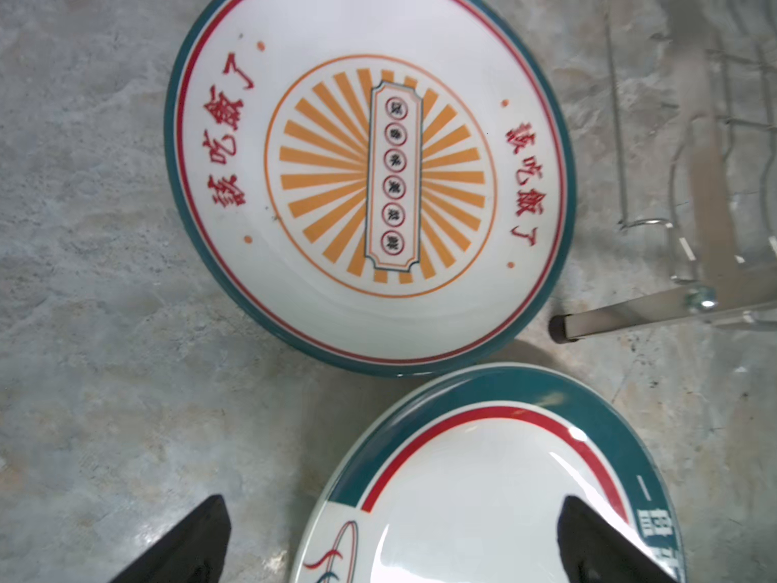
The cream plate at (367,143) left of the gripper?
yep

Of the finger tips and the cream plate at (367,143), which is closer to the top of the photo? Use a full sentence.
The cream plate at (367,143) is closer to the top edge than the finger tips.

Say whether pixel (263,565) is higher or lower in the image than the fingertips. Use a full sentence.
In the image, pixel (263,565) appears lower than the fingertips.

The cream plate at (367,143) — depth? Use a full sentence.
From the viewpoint of this photo, the cream plate at (367,143) is 180 mm away.

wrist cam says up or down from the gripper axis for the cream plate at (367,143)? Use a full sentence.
In this camera frame, the fingers aim at the cream plate at (367,143) once they move up.

